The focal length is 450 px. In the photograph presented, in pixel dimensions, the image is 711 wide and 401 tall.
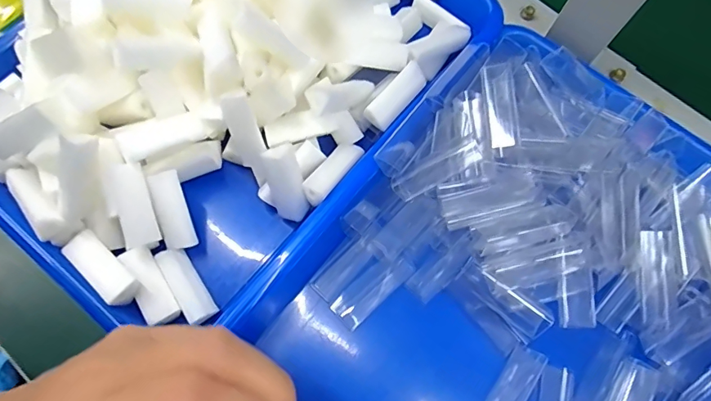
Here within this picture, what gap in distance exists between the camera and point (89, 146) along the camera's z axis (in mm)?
246

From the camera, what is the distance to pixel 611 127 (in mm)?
282

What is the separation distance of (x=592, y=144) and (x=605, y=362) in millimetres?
129

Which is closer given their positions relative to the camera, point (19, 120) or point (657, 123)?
point (19, 120)

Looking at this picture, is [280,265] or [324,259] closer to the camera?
[280,265]

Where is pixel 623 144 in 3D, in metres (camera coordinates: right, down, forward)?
(0.164, -0.034, 0.278)

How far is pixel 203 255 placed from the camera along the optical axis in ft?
0.962

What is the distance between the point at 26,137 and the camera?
24.8 centimetres

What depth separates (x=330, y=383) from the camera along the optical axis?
26.3 centimetres

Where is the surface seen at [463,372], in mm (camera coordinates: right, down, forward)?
(64, 101, 267)

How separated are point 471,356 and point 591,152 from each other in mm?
141

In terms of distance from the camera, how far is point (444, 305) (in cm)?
27.7

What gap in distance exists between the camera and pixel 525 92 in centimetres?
29.6

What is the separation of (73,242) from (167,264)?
52 millimetres

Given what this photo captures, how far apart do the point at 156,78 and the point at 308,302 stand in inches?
6.39

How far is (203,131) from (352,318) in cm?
14.4

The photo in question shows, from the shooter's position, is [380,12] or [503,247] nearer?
[503,247]

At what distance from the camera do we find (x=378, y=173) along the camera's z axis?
287 millimetres

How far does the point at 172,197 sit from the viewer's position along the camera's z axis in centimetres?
26.6

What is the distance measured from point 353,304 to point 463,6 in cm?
23.0

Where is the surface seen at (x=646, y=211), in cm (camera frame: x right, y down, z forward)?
(17.3, 0.7, 27.1)
